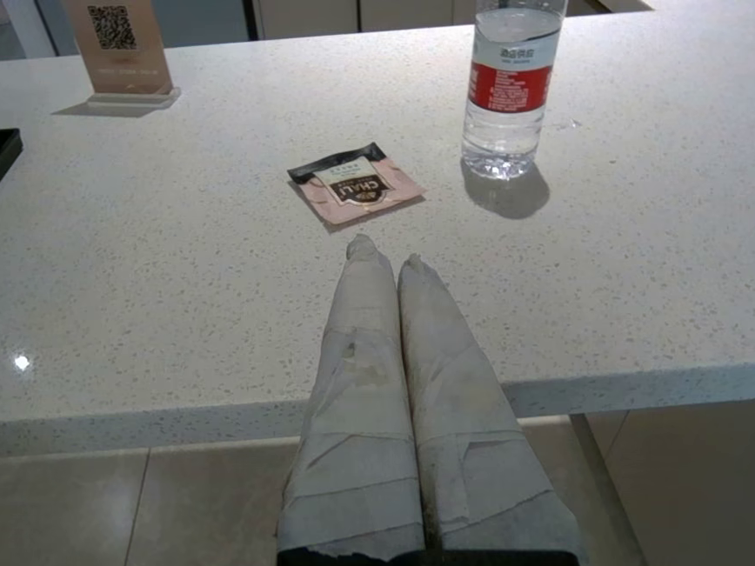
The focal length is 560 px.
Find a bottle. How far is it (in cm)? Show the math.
Pixel: (508, 63)
Opposite edges: (470, 83), (546, 91)
Size in pixels = √((546 − 470)² + (91 − 83)²) = 76 px
Physical size ≈ 5.9 cm
Depth = focal length × physical size ÷ size in pixels = 560 × 5.9 ÷ 76 = 43.5 cm
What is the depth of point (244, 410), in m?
0.333
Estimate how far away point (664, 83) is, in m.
0.595
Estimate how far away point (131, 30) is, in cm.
58.5
